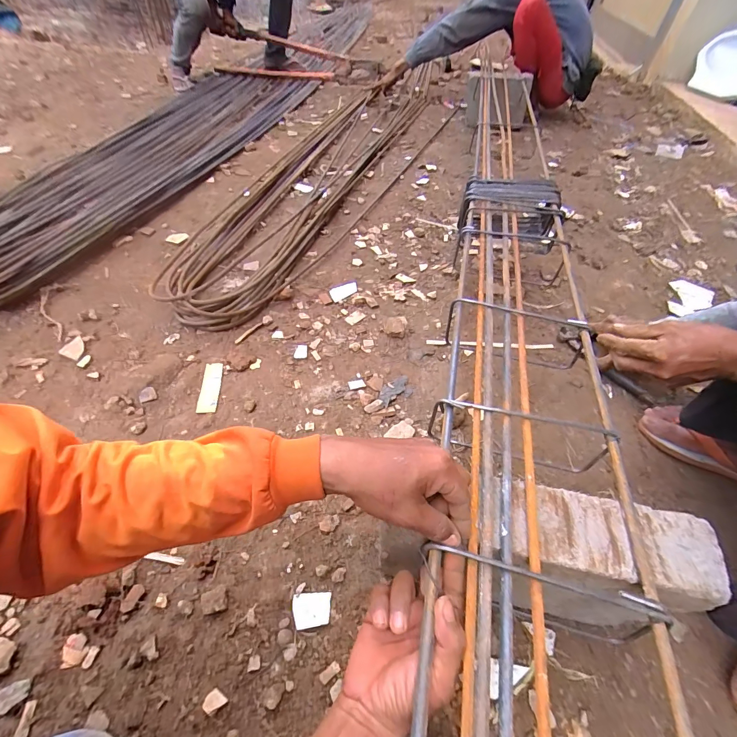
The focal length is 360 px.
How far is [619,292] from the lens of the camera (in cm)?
86.1

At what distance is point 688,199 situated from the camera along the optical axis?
1.206 m

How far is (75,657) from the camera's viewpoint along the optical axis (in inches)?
16.76

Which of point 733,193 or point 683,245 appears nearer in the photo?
point 683,245

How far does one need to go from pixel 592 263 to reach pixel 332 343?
0.713 m

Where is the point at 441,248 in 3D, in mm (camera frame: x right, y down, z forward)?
(207, -341, 1034)

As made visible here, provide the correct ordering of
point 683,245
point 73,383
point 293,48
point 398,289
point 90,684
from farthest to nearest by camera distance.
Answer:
point 293,48 → point 683,245 → point 398,289 → point 73,383 → point 90,684

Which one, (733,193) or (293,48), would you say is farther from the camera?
(293,48)

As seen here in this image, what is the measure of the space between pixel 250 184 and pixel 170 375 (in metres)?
0.827

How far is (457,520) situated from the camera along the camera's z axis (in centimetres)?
31.9

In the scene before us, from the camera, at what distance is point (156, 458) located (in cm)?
29.2

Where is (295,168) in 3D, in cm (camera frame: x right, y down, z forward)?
(-25.4, -69.6, 126.3)

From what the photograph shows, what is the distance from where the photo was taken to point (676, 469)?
584 mm

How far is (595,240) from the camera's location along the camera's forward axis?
1076mm

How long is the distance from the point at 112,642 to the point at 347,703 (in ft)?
1.099

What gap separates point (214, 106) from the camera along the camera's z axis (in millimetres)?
1583

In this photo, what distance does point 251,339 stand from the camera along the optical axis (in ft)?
2.510

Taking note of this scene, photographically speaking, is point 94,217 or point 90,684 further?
point 94,217

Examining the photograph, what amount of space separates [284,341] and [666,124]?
86.91 inches

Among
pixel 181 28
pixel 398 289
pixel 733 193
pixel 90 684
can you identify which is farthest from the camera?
pixel 181 28

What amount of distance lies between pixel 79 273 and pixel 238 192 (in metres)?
0.516

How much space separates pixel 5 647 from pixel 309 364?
0.544 metres

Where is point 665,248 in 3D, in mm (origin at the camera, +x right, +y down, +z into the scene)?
(850, -344, 1039)
